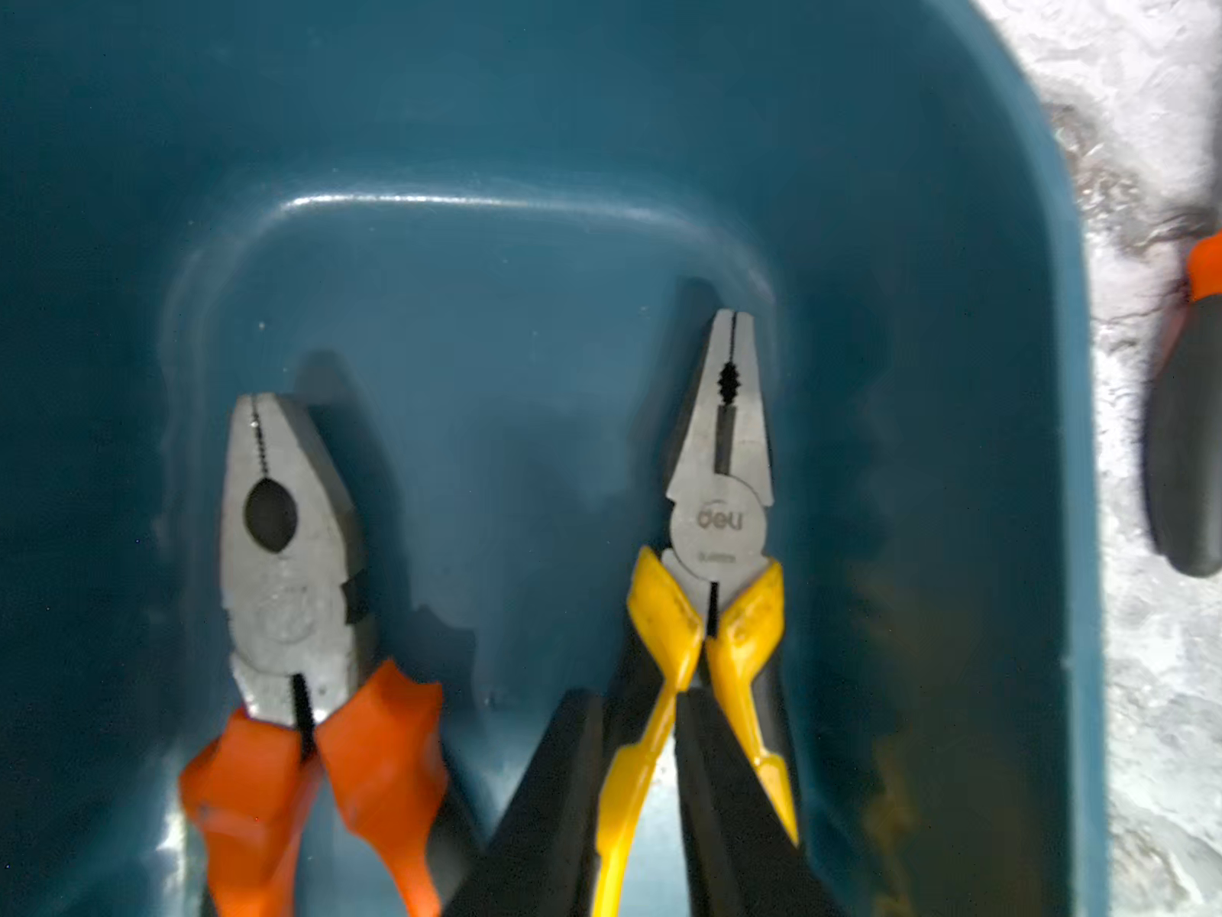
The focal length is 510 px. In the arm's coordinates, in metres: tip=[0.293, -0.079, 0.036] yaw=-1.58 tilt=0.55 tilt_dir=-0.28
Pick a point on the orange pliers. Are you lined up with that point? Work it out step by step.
Orange pliers: pixel (326, 714)
Where the gripper would land: (636, 709)
Offset right in the picture ≈ -0.059 m
Offset up in the picture ≈ -0.002 m
Picture right, in the arm's axes = (cos(yaw), sin(yaw)) = (cos(-1.58), sin(-1.58)) = (-0.009, -1.000)
Picture up, in the arm's axes = (-sin(yaw), cos(yaw)) = (1.000, -0.009)
Move = offset right · picture right + offset up · picture up = -0.059 · (-0.009, -1.000) + (-0.002) · (1.000, -0.009) = (-0.001, 0.059) m
Goal = tip + move = (0.293, -0.079) + (-0.001, 0.059) = (0.292, -0.020) m
Length of the move = √((-0.001)² + 0.059²) = 0.059 m
Lined up (within 0.02 m)? 0.059 ≥ 0.02, so no
